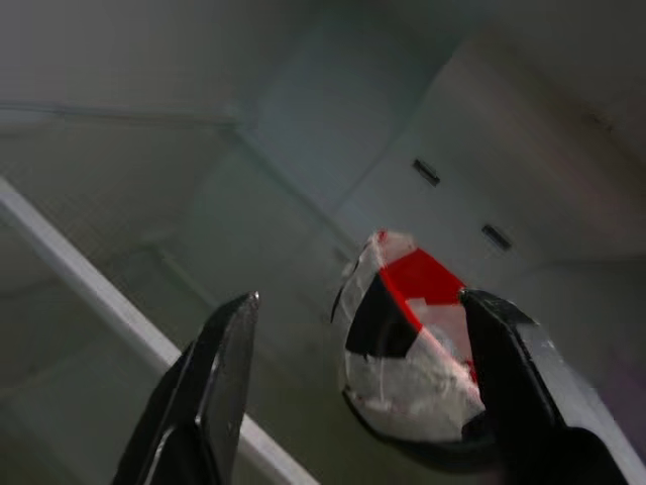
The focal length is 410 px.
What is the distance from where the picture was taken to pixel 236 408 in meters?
0.086

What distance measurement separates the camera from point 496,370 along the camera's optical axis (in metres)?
0.085

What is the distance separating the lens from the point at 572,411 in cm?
6.7

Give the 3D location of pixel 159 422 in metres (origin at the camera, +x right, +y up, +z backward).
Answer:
(-0.027, -0.030, -0.067)

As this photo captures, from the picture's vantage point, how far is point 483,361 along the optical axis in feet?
0.297

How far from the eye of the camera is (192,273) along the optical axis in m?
0.427

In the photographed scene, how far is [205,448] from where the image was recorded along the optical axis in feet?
0.231

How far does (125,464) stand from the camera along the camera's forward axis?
0.063 m

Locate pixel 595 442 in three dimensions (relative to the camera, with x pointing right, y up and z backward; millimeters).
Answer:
(46, -34, -67)

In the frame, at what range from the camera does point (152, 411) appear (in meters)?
0.069

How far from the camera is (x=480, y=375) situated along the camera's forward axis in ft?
0.302
